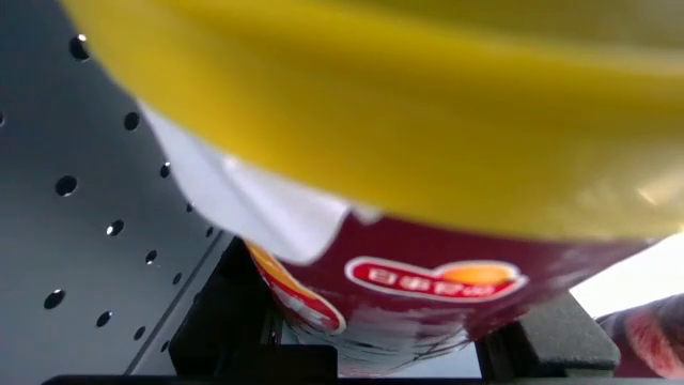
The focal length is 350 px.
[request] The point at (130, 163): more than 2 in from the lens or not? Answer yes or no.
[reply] yes
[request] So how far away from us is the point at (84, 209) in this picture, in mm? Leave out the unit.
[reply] 95
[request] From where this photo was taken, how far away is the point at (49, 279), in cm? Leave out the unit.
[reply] 9.2
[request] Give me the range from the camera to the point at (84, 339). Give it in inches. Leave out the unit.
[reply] 4.4
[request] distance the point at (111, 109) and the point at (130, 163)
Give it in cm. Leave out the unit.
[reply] 1.8
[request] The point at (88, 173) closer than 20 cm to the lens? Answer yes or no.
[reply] yes
